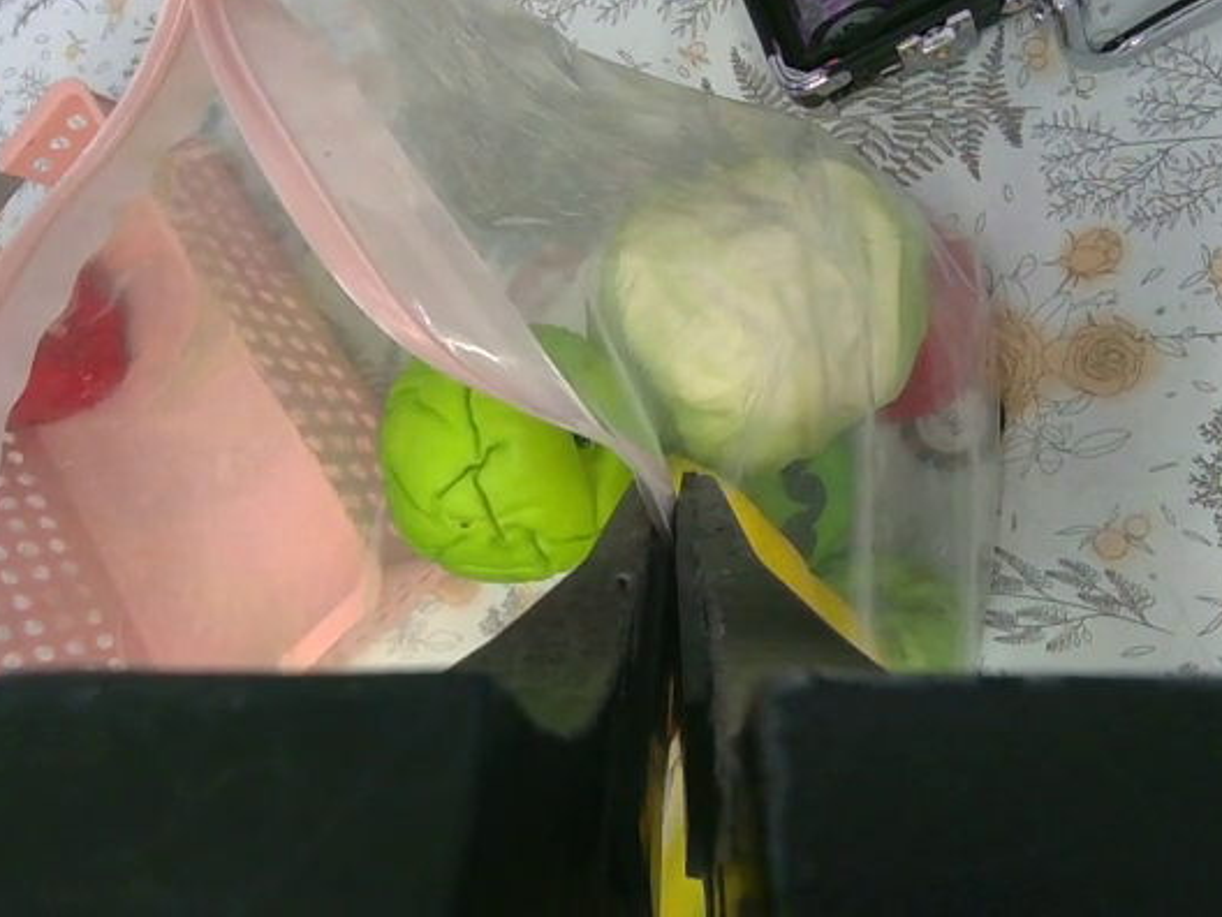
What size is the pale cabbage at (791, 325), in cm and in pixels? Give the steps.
True size ≈ 7.4 cm
Edge pixels: (697, 178), (854, 424)
Size in the image = √((854 − 697)² + (424 − 178)²) = 292 px
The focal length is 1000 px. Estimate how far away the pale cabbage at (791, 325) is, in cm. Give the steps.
Depth = focal length × true size / size in the image = 1000 × 7.4 / 292 = 25.3 cm
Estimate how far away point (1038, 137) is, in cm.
38.1
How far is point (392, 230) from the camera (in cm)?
12.6
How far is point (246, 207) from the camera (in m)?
0.483
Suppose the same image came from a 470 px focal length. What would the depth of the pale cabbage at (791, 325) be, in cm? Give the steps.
Depth = focal length × true size / size in the image = 470 × 7.4 / 292 = 11.9 cm
